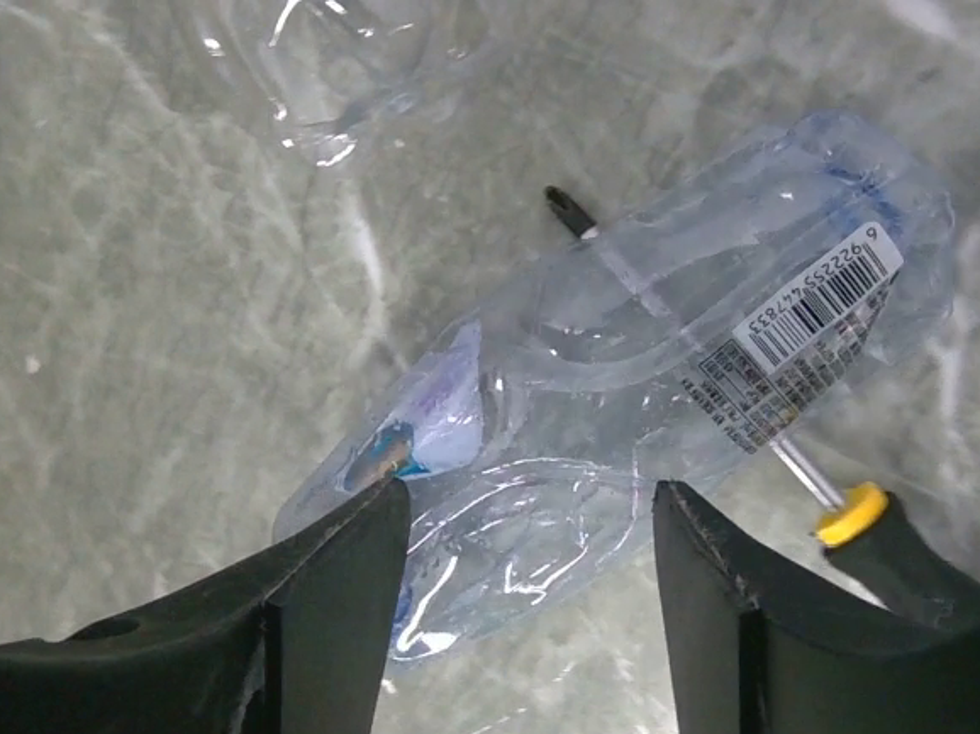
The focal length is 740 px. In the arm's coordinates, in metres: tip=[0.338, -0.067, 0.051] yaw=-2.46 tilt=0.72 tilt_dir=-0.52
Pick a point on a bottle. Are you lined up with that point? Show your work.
Bottle: pixel (655, 351)
Spot straight below the gripper: (557, 473)
Gap right in the image ≈ 0.021 m
Gap up in the image ≈ 0.028 m
Image right, in the arm's axes = (cos(yaw), sin(yaw)) = (cos(-2.46), sin(-2.46)) = (-0.777, -0.630)
Image up, in the arm's axes = (-sin(yaw), cos(yaw)) = (0.630, -0.777)
Move = gap right × image right + gap up × image up = 0.021 × (-0.777, -0.630) + 0.028 × (0.630, -0.777) = (0.001, -0.035) m
Target = tip + move = (0.338, -0.067) + (0.001, -0.035) = (0.339, -0.102) m
Length of the move = √(0.001² + (-0.035)²) = 0.035 m
Lined up (within 0.02 m)? 0.035 ≥ 0.02, so no
